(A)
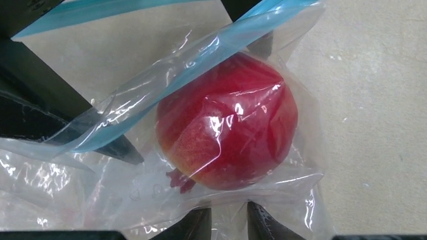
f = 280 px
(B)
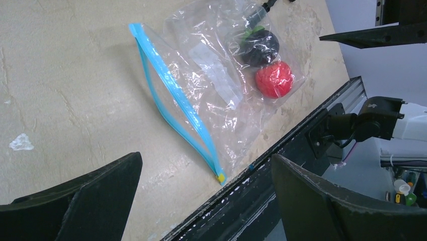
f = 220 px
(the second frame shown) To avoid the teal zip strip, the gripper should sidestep right.
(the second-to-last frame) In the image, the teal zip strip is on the left.
